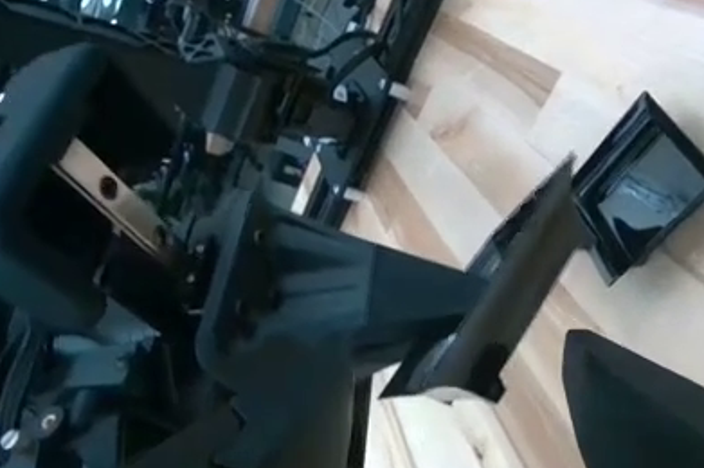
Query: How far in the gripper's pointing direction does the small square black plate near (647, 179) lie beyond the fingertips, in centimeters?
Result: 14.8 cm
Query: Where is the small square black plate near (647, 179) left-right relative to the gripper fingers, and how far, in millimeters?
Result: right by 91 mm
